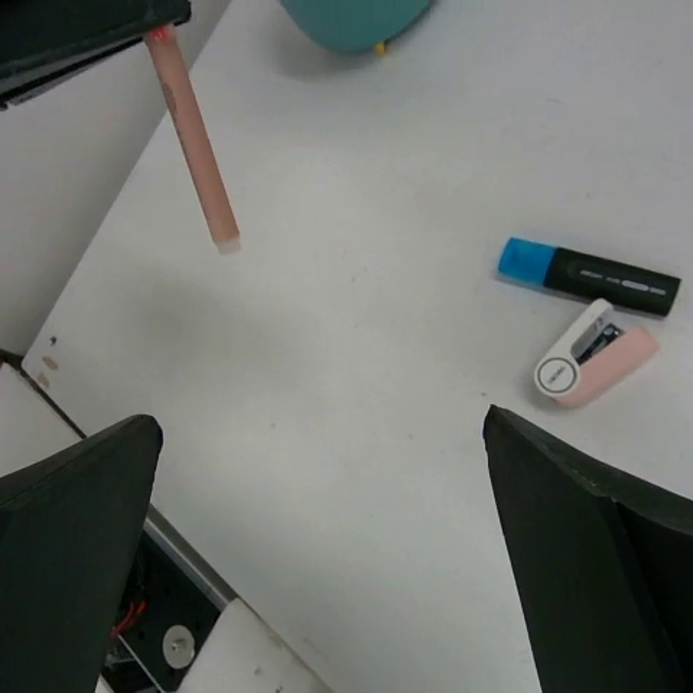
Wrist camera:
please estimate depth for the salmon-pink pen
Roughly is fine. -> 20 centimeters
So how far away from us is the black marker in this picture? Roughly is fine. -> 34 centimeters
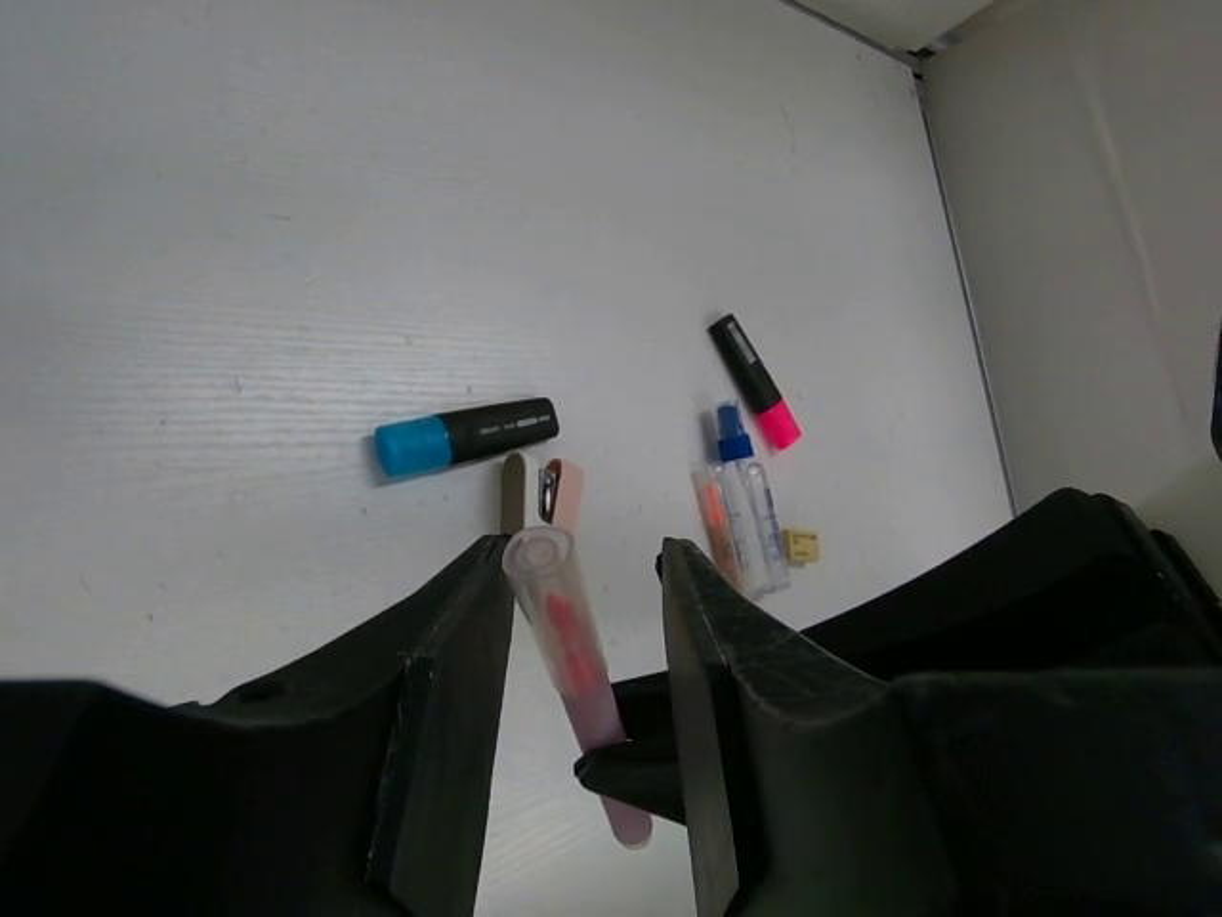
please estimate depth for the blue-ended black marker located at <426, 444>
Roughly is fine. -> 37 centimeters
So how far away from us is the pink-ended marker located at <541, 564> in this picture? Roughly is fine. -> 14 centimeters
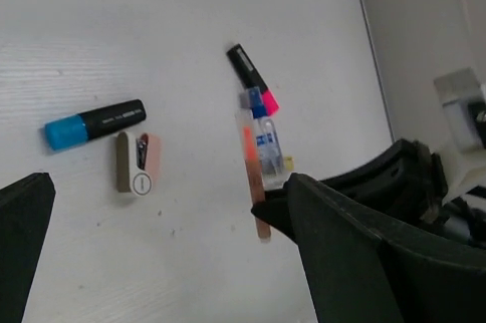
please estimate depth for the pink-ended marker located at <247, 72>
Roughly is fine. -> 51 centimeters
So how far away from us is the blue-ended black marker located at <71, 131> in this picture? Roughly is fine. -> 35 centimeters
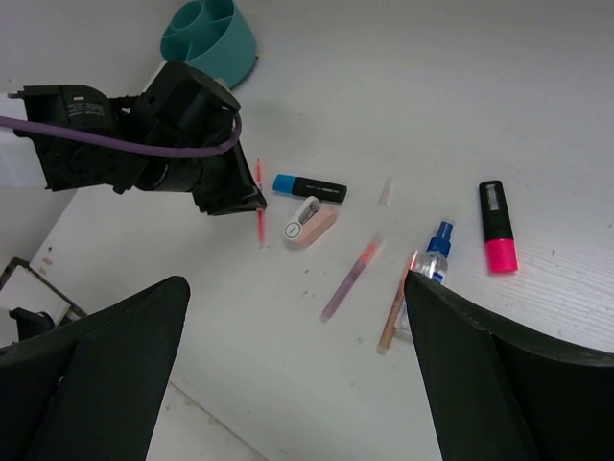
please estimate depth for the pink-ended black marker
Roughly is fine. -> 38 centimeters
